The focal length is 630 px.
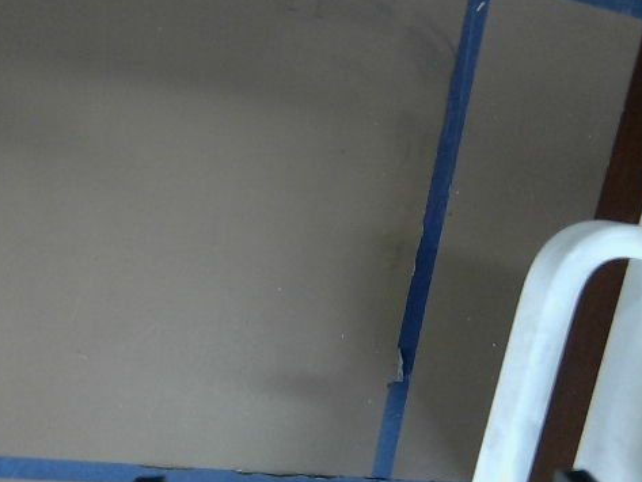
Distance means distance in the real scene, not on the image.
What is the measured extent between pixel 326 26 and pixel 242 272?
10.9 centimetres

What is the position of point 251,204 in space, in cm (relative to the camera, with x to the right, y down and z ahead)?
(-2.9, -1.6, 26.7)

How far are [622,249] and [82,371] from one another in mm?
213

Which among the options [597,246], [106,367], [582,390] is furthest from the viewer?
[106,367]

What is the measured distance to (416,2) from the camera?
0.881ft

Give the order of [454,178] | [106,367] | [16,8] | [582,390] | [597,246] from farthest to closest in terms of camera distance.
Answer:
[454,178]
[106,367]
[16,8]
[582,390]
[597,246]

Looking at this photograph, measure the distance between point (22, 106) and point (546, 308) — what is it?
0.204 metres

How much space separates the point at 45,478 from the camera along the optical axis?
0.873 feet

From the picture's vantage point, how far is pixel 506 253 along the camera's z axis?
0.976 ft

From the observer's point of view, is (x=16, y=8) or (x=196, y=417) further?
(x=196, y=417)

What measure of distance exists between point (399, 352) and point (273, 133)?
0.382ft

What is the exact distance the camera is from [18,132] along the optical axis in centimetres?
24.3

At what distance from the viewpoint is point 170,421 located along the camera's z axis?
275mm

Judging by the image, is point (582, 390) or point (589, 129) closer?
point (582, 390)

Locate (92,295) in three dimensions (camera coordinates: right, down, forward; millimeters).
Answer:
(-94, 23, 259)

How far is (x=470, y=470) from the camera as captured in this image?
1.028 feet

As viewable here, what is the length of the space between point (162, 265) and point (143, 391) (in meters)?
0.056

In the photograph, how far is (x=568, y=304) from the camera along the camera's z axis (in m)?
0.151

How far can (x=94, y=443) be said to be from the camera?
26.9 centimetres

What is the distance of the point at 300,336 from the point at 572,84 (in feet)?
0.556

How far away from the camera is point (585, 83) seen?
292 mm

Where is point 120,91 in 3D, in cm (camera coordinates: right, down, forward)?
(-7.9, -5.9, 24.8)

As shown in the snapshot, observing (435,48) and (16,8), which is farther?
(435,48)
